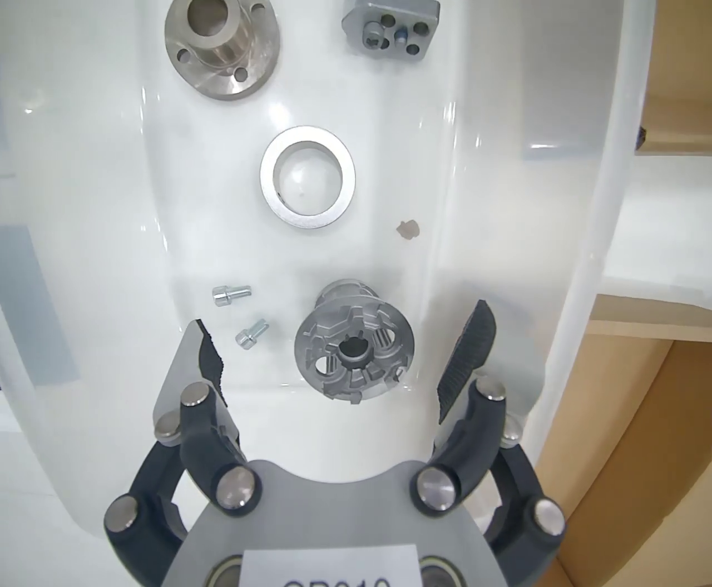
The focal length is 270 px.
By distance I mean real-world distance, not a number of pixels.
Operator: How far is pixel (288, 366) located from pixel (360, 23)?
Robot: ~0.212 metres
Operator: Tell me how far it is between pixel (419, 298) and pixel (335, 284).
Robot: ~0.060 metres
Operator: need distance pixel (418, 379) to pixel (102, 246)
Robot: ~0.240 metres
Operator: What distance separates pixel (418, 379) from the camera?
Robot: ~0.208 metres
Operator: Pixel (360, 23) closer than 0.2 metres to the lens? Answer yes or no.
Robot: yes
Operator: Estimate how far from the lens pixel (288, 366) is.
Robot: ~0.203 metres
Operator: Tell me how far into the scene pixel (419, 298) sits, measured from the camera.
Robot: ~0.186 metres
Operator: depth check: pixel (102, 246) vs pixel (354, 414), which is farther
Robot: pixel (354, 414)
